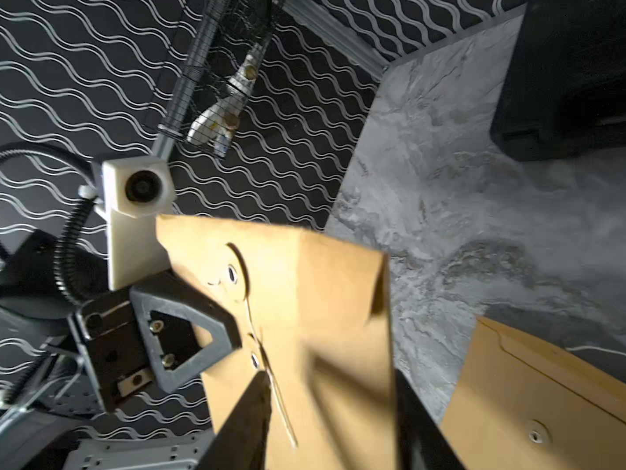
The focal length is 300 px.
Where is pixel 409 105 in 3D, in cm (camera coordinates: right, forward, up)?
(19.6, 57.5, 24.5)

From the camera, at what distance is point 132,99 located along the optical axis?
588 mm

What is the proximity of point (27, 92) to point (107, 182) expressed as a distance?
0.546 metres

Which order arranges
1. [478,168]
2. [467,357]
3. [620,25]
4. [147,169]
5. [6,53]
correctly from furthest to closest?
1. [6,53]
2. [478,168]
3. [467,357]
4. [620,25]
5. [147,169]

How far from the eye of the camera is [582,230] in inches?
10.65

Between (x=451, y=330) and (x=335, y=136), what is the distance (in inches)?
21.71

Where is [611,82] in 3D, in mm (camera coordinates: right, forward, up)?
(256, 232, 122)

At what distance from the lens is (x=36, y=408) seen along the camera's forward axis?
0.940ft

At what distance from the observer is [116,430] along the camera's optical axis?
72.1cm

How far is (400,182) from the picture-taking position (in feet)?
1.747

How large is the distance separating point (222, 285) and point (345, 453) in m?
0.087

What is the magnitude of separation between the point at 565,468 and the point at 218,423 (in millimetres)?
278

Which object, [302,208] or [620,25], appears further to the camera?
[302,208]

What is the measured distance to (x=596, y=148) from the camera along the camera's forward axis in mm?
272

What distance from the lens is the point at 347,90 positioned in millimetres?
758

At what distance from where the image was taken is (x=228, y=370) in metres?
0.175

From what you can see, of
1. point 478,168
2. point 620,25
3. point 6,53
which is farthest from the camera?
point 6,53

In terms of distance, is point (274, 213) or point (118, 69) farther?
point (274, 213)

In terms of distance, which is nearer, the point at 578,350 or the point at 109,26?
the point at 578,350

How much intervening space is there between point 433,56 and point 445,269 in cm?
40.6

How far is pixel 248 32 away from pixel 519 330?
0.661 metres

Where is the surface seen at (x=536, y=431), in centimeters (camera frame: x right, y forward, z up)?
(20.0, 26.1, -16.2)

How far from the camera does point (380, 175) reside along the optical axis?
0.591 meters
